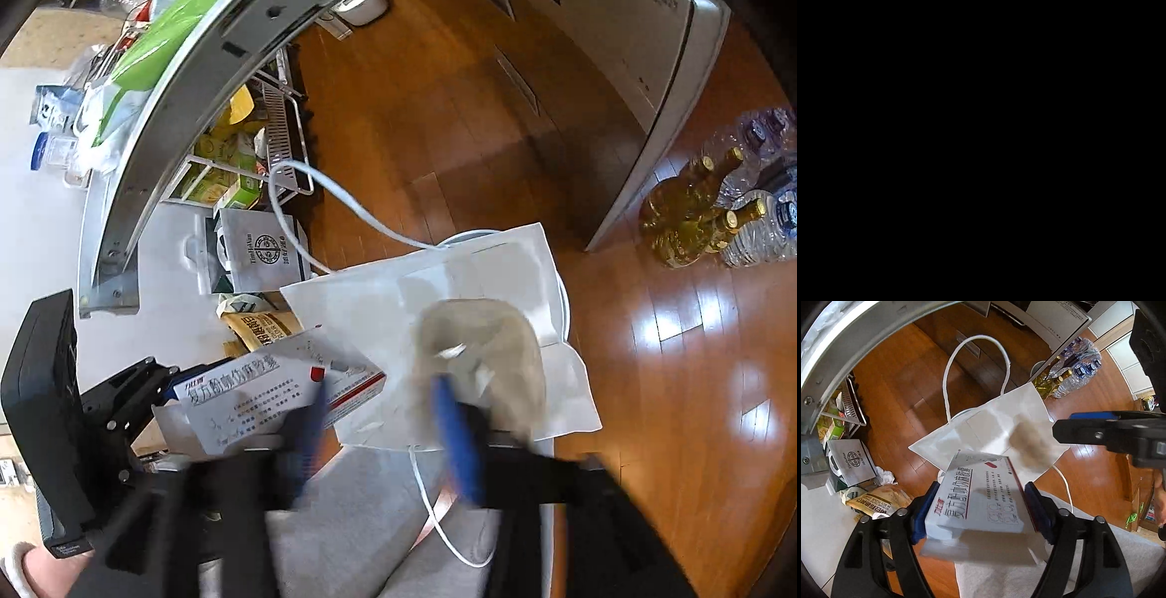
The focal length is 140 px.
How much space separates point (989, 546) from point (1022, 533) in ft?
0.073

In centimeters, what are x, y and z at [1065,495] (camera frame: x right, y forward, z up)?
(59.4, 82.5, -31.8)

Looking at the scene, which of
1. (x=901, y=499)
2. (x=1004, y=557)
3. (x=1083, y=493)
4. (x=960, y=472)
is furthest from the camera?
(x=1083, y=493)

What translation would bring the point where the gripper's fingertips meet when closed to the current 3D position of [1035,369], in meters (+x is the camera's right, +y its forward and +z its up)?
(0.143, 0.176, 0.248)

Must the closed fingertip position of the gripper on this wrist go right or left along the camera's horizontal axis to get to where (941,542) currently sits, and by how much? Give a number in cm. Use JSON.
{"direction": "left", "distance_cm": 2.5}

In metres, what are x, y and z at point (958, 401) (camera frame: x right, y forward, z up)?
(-0.126, 0.723, 0.261)

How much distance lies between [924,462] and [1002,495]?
2.245 ft

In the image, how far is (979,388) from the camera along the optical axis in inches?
28.96

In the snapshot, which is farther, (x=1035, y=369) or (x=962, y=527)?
(x=1035, y=369)

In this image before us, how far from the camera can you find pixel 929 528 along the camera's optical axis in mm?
68

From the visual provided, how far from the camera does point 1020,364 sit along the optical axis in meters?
0.340

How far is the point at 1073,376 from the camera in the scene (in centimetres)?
56.3

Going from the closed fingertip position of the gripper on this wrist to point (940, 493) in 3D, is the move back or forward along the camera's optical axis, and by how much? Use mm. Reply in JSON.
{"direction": "back", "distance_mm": 35}

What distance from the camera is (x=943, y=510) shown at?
8.1 centimetres

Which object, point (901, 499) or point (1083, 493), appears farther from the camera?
point (1083, 493)

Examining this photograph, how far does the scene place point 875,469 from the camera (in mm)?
632

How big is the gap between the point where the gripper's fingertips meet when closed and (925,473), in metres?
0.661

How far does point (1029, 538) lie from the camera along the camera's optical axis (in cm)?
7.1

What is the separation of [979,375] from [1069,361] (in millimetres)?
514

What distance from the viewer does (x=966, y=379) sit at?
72.7 centimetres

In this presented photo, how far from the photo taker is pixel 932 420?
2.340 ft

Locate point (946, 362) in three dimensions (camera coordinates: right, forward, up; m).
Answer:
(-0.215, 0.717, 0.539)

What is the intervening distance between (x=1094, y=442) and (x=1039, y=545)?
7.6cm

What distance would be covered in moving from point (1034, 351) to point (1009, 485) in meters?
0.315

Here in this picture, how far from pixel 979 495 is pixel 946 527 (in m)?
0.038

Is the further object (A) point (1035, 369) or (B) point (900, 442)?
(B) point (900, 442)

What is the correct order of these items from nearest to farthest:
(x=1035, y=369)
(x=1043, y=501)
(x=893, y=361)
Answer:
(x=1043, y=501), (x=1035, y=369), (x=893, y=361)
